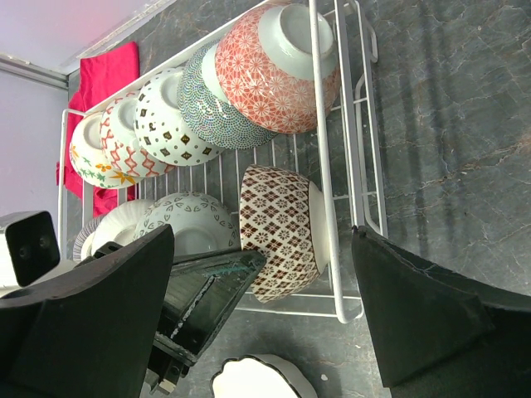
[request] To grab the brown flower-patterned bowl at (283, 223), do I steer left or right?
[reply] Aligning the TCP with the brown flower-patterned bowl at (283, 223) requires a shift to the right.
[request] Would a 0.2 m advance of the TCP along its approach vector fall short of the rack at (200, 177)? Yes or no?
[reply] yes
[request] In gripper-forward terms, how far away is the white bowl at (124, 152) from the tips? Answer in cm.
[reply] Moving straight along its axis, the tool tip reaches the level of the white bowl at (124, 152) after 20.1 cm.
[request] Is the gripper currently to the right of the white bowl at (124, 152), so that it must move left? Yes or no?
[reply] yes
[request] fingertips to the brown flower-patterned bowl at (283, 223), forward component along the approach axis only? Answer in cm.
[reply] Along the gripper's pointing direction, the brown flower-patterned bowl at (283, 223) lies ahead of the fingertips by 4.5 cm.
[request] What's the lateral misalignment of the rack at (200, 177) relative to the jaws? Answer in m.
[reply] Measured left/right from the fingertips, the rack at (200, 177) sits 0.092 m to the left.
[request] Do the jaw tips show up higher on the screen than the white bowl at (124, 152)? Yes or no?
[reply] No.
